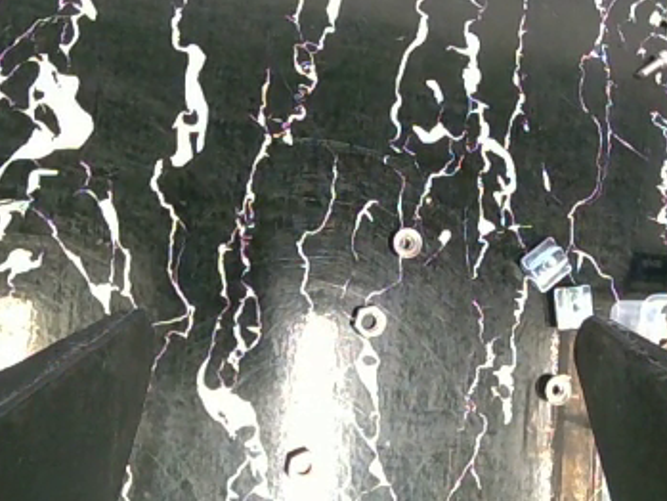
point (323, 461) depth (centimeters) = 32.5
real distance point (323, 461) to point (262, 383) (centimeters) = 4.4
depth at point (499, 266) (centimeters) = 34.6
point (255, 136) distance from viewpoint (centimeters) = 32.4
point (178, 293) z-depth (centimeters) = 31.4
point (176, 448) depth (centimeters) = 31.2
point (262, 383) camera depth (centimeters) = 32.1
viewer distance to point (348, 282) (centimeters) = 33.0
